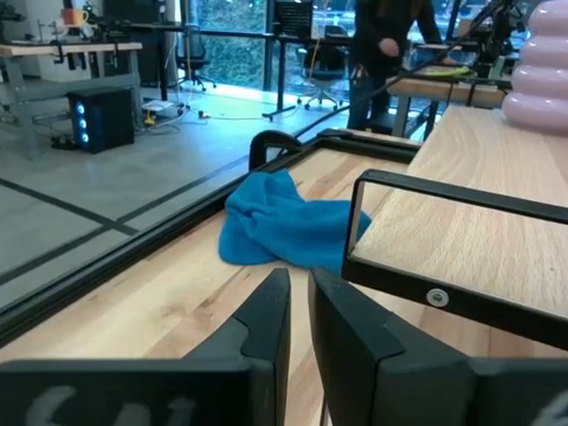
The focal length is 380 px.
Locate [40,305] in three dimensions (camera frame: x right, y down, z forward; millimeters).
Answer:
(-203, 77, 304)

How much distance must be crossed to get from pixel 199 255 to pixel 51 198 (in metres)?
2.490

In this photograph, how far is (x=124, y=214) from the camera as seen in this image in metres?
2.285

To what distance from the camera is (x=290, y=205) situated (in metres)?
0.489

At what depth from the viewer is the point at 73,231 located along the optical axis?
2.093 metres

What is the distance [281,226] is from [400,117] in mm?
1769

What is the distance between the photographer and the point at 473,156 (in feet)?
0.947

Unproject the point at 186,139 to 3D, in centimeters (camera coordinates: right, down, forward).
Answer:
(-95.0, -71.7, 367.3)

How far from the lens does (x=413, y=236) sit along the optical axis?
17.0 cm

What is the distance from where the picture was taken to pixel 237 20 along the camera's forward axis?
4733 millimetres

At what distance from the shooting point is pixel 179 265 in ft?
1.272

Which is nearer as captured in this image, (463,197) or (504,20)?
(463,197)

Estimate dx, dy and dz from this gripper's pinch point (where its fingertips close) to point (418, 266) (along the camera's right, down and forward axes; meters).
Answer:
(0.048, 0.000, 0.039)

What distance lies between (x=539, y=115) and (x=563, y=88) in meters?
0.028

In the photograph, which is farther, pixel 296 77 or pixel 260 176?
pixel 296 77

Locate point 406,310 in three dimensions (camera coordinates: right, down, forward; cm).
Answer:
(10.8, 8.7, 34.5)

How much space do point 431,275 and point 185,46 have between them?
5.383m

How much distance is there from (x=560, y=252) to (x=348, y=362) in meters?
0.139

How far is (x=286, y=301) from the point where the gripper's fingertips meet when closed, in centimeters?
2.7

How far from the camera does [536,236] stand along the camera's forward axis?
0.177 meters

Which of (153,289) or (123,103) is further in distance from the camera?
(123,103)

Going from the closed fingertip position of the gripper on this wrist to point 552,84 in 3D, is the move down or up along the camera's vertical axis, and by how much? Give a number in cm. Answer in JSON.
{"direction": "up", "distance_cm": 13.6}

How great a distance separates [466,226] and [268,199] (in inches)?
13.66

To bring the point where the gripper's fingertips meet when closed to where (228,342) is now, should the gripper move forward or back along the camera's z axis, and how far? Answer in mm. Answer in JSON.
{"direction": "back", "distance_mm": 48}

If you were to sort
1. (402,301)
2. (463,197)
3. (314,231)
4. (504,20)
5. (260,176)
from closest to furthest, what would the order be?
(463,197)
(402,301)
(314,231)
(260,176)
(504,20)

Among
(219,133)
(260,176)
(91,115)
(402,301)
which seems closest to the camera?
(402,301)

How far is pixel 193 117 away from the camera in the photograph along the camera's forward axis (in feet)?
14.446
